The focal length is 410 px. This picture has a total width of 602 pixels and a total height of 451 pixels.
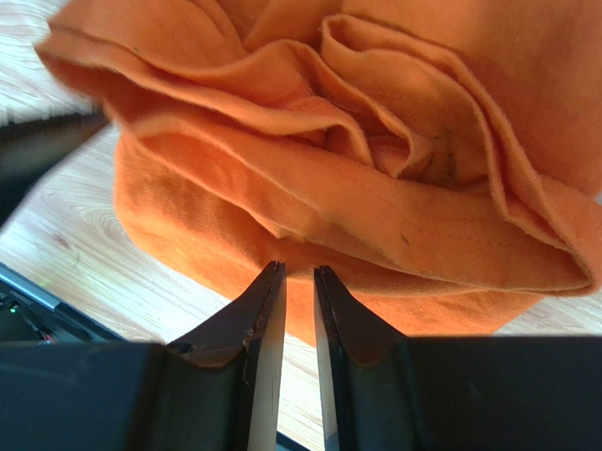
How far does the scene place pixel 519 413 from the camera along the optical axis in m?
0.031

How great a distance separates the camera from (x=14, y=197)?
11.8 centimetres

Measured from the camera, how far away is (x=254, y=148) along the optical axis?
11.0 centimetres

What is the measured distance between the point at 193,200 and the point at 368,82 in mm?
75

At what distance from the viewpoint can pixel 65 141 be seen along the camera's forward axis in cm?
11.5

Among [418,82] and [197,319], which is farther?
[197,319]

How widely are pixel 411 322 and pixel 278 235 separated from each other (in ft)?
0.198

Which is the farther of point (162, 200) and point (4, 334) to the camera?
point (4, 334)

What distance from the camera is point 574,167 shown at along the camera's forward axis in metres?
0.103

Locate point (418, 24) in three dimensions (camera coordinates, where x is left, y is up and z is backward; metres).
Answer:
(-0.030, 0.051, -0.102)

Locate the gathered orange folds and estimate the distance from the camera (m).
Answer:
[392,168], 0.111 m

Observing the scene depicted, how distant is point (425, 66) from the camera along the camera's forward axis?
0.335 feet

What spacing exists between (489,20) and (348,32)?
0.035m

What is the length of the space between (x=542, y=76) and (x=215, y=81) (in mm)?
79

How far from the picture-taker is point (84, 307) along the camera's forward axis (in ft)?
1.306

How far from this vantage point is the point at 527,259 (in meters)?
0.105

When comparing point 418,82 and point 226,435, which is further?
point 418,82

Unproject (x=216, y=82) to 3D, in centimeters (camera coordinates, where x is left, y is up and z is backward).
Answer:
(2.2, 3.7, -10.5)
